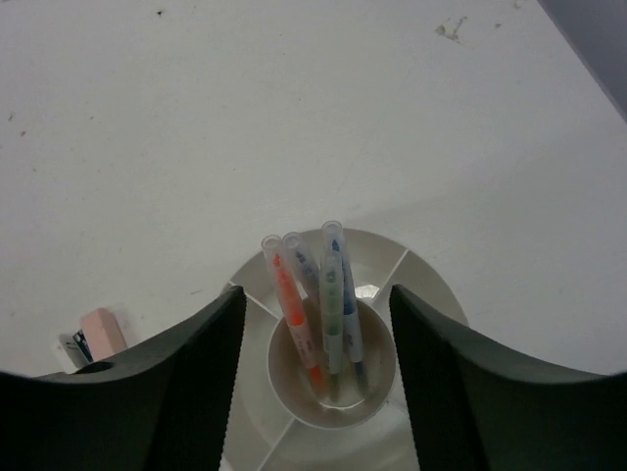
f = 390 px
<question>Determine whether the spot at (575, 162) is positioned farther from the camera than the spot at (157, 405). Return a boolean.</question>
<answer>True</answer>
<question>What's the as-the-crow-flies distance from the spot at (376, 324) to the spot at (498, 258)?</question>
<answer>Roughly 16.6 centimeters</answer>
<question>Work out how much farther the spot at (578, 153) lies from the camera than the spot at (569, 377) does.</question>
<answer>Roughly 26.3 centimeters</answer>
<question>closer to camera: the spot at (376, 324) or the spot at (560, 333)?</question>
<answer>The spot at (376, 324)</answer>
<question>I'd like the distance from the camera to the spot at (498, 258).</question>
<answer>Roughly 30.6 centimeters</answer>
